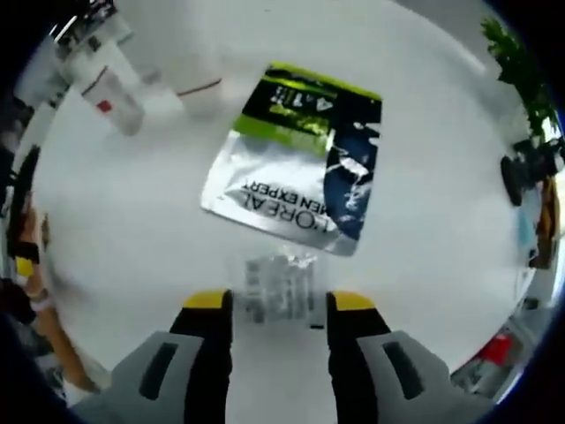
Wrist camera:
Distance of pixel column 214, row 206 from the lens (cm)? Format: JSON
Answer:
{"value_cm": 13.5}
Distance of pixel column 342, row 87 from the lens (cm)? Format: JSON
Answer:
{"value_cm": 15.1}
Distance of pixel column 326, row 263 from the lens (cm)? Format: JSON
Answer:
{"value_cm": 13.3}
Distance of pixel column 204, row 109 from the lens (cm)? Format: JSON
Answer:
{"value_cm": 14.8}
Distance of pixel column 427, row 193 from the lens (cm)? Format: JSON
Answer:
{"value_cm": 14.2}
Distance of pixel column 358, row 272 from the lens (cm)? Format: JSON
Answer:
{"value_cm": 13.2}
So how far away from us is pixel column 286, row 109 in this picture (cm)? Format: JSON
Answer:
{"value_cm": 14.5}
